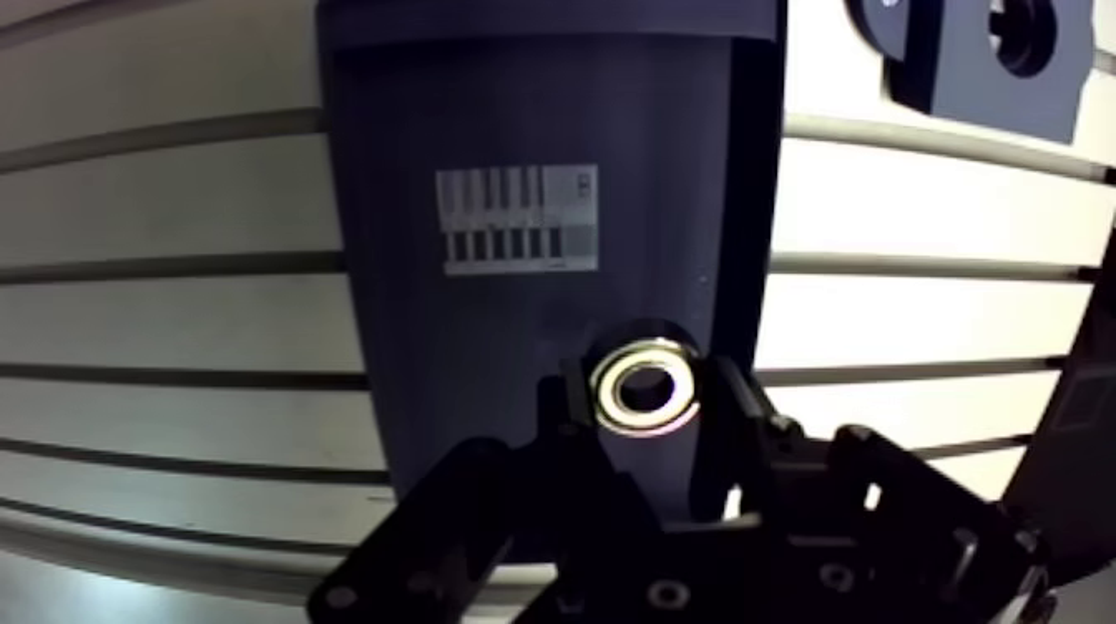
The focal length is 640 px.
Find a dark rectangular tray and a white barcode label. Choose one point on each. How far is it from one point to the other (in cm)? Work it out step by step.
Dark rectangular tray: at (497, 118), depth ≈ 18.5 cm
White barcode label: at (517, 218), depth ≈ 20.0 cm
Difference in the image plane ≈ 2.9 cm
Depth difference = 20.0 - 18.5 = 1.5 cm
Straight-line distance = √(difference in the image plane² + depth difference²) = √(2.9² + 1.5²) = 3.3 cm
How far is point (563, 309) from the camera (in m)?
0.216
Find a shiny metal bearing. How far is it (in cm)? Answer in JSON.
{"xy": [648, 385], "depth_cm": 18.2}
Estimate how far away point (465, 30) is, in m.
0.151
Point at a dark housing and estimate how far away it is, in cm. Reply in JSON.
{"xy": [980, 62], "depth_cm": 15.5}
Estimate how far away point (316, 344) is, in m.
0.229
